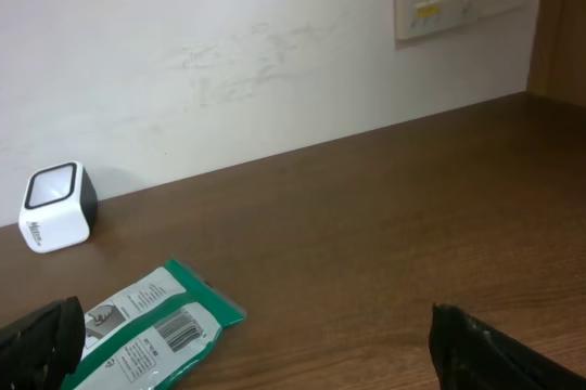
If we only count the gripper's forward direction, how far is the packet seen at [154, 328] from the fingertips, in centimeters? 16.1 centimeters from the fingertips.
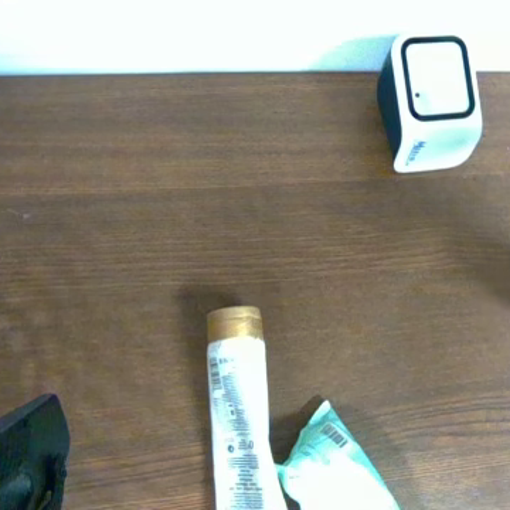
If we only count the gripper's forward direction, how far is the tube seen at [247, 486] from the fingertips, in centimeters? 16.4 centimeters from the fingertips.
